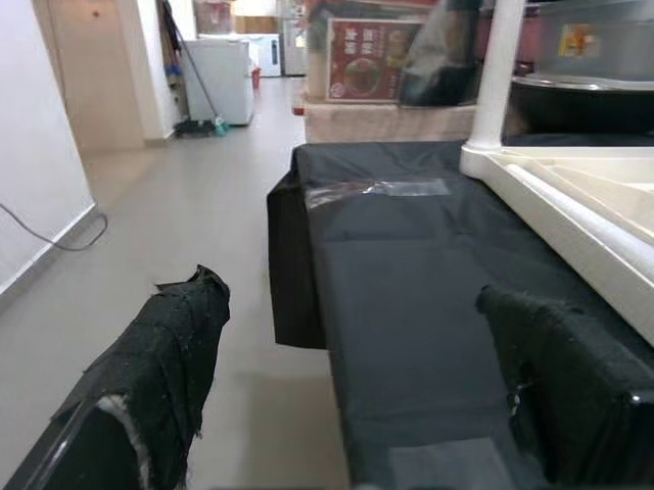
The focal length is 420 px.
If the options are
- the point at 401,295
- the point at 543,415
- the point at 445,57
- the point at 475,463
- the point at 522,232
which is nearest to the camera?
the point at 543,415

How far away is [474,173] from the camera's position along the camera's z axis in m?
0.570

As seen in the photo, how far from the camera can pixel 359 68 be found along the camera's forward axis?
1.037m

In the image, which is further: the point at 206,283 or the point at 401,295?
the point at 401,295

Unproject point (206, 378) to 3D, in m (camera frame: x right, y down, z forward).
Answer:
(-0.026, 0.028, 0.086)

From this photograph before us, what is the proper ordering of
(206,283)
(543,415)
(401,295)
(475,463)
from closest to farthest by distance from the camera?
(543,415), (206,283), (475,463), (401,295)

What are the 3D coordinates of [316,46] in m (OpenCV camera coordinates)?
(-0.033, -0.500, 1.045)

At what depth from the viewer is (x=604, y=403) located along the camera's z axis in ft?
0.202

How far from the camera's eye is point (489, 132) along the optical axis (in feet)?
1.872

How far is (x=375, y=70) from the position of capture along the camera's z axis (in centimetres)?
103.8

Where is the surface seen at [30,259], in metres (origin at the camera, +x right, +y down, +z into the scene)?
(-1.078, 0.059, 1.484)

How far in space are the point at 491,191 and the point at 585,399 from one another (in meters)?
0.501

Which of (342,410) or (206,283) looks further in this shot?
(342,410)

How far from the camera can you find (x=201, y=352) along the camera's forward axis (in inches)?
3.33

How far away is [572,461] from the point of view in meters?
0.068

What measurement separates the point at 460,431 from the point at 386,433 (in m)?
0.040

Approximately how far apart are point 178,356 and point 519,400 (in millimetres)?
66

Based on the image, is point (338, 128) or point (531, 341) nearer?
point (531, 341)

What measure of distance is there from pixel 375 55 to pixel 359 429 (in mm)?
982

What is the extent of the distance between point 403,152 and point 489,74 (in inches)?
7.14

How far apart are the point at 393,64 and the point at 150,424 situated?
3.592 feet

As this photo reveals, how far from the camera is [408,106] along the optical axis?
1.050m

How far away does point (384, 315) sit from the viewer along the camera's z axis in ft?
1.020
